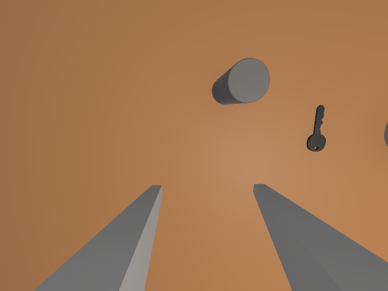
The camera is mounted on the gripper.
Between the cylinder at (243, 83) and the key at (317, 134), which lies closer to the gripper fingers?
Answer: The cylinder
